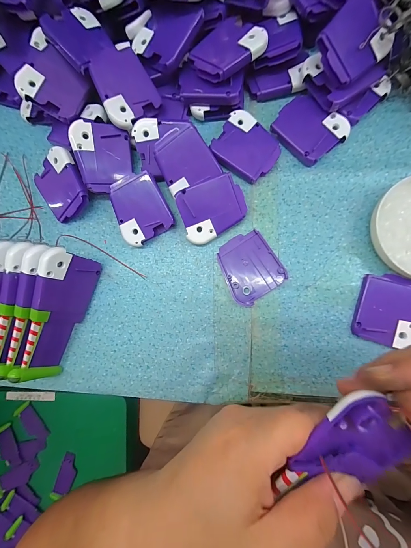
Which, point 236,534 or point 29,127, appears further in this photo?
point 29,127

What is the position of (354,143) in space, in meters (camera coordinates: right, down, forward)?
(0.144, -0.126, 0.237)

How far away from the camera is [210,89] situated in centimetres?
22.7

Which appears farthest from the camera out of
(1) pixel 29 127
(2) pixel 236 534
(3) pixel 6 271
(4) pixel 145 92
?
(1) pixel 29 127

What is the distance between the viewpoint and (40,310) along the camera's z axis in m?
0.207

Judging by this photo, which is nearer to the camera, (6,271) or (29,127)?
(6,271)

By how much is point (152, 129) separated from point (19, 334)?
8.72 inches

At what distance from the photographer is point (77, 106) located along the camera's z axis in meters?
0.242

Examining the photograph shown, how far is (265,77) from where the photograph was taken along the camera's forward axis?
0.241 metres

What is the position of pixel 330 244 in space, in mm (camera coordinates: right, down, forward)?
(118, -28, 230)

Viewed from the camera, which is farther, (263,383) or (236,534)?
(263,383)

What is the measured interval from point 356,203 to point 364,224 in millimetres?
21

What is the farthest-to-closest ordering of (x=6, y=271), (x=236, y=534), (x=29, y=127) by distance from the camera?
(x=29, y=127) > (x=6, y=271) > (x=236, y=534)

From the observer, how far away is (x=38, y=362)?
222mm

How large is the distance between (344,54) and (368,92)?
4.8cm

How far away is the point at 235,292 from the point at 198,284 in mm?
37

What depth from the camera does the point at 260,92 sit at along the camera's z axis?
9.50 inches

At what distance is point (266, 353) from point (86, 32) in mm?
349

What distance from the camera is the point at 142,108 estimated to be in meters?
0.230

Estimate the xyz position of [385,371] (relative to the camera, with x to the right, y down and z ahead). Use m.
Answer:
(0.082, 0.045, 0.112)

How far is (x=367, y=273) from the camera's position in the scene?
0.224 meters

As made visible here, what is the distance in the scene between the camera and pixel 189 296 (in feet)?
0.784

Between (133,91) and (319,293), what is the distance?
0.254 meters
